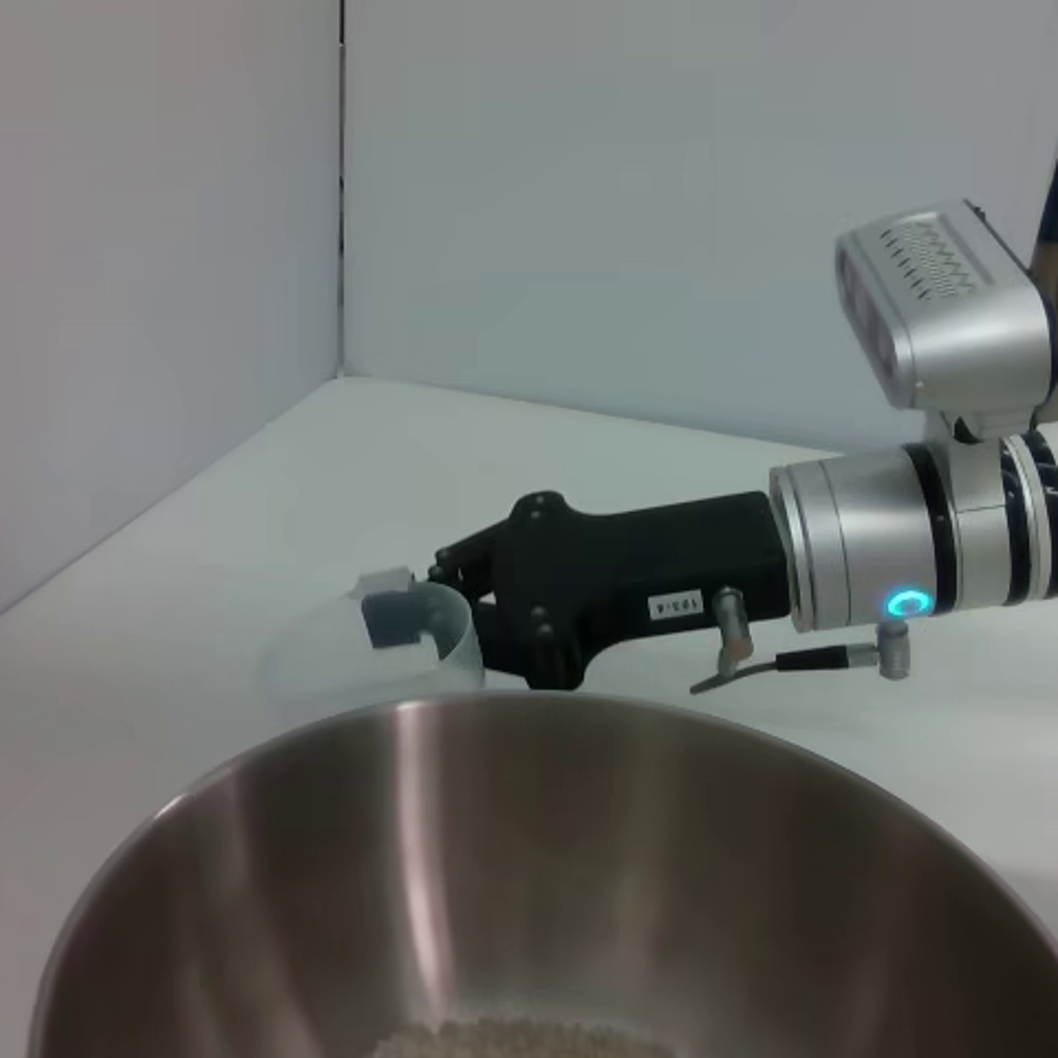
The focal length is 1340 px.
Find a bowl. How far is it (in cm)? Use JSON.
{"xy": [666, 876], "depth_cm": 37.9}
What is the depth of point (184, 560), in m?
0.631
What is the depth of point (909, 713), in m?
0.540
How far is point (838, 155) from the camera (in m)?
0.724
